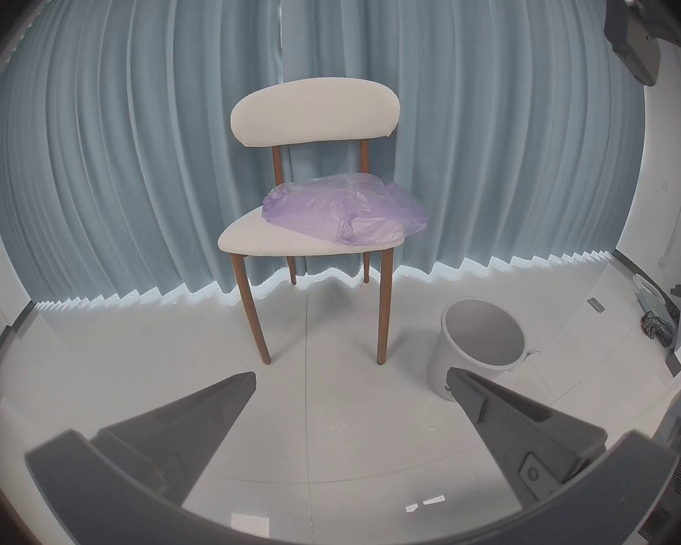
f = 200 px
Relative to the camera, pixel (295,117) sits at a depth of four hundred fifty-four millimetres.
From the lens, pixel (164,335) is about six hundred sixty-seven millimetres away.
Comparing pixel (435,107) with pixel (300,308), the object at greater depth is pixel (300,308).
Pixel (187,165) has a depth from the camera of five hundred forty-nine millimetres.
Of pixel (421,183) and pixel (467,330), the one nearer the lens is pixel (467,330).
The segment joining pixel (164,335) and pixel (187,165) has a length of six hundred sixty-eight millimetres.
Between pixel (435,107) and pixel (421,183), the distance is two hundred eighty-two millimetres.
